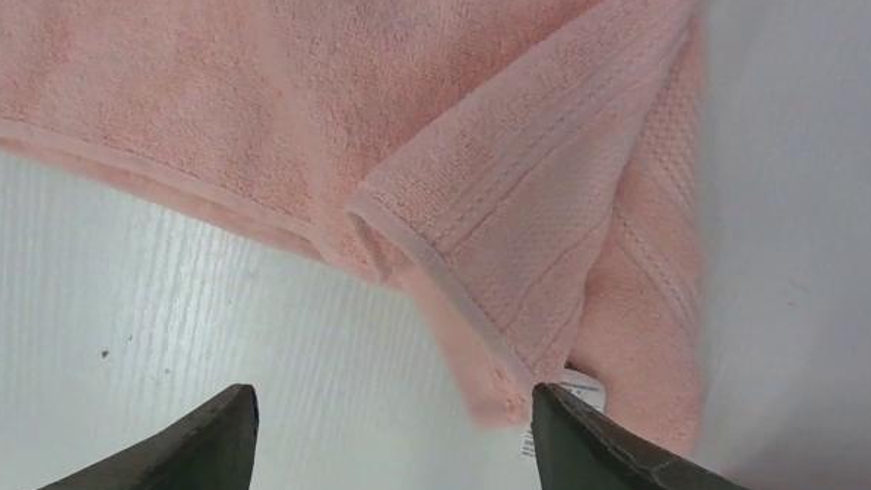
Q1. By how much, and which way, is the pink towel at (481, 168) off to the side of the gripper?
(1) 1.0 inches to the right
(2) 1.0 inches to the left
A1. (1)

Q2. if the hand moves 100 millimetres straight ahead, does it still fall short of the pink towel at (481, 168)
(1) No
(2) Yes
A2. (1)

